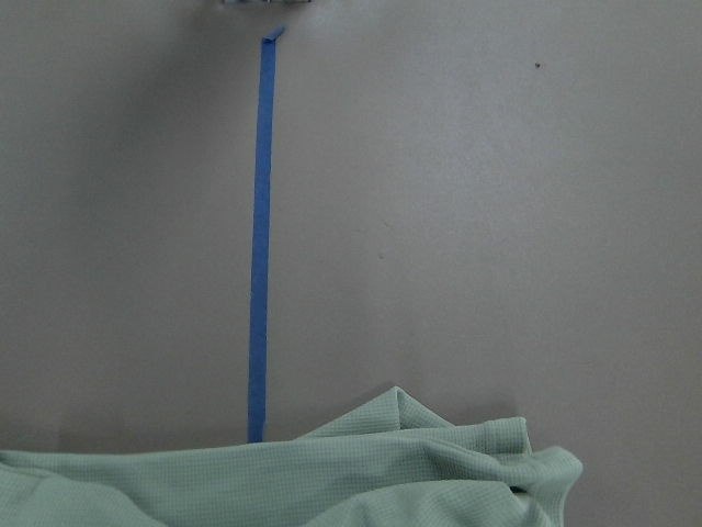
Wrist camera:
- the shirt at column 328, row 471 camera range: 0.27 metres
- viewer distance to the point at column 355, row 389: 0.29 metres
- distance camera to the point at column 275, row 122: 0.33 metres
